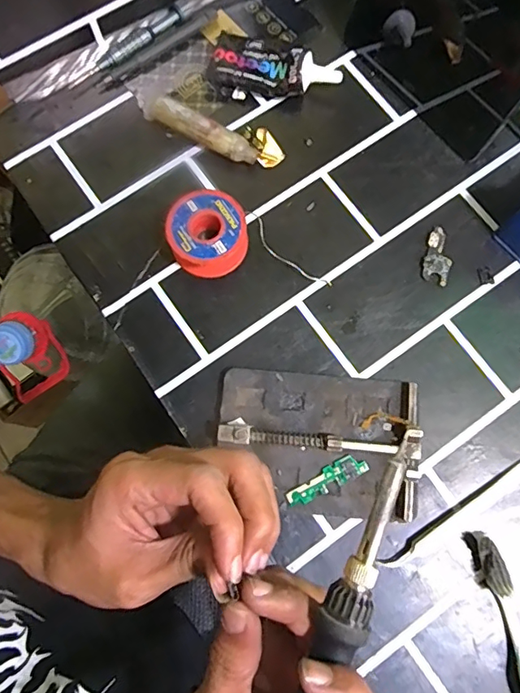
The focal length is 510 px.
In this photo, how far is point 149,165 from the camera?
1.254 ft

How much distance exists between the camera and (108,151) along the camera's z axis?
0.388 metres

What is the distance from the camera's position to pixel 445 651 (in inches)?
12.10

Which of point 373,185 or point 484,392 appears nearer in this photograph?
point 484,392

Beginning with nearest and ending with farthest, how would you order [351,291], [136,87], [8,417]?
1. [351,291]
2. [136,87]
3. [8,417]

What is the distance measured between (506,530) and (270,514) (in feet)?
0.600

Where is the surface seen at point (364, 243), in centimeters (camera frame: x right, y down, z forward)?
(7.6, -7.5, 36.9)

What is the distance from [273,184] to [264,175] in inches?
0.40

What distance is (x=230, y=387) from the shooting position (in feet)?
1.105

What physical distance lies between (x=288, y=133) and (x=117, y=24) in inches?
6.16

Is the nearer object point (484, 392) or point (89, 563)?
point (89, 563)

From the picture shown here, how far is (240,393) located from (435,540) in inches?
6.02

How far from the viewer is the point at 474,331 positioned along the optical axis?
1.158 feet

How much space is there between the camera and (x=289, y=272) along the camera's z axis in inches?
14.25

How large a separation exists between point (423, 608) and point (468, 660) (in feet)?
0.126

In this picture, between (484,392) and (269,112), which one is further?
(269,112)

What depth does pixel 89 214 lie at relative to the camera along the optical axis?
1.219ft

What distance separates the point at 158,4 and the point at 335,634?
1.451 feet

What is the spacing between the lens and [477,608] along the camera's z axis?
0.312 m

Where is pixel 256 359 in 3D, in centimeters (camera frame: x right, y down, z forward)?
(-0.3, 0.9, 35.0)

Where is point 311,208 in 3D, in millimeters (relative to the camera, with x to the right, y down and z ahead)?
(38, -103, 377)

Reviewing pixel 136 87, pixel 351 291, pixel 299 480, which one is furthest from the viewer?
pixel 136 87

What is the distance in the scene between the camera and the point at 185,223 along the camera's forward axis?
1.130ft
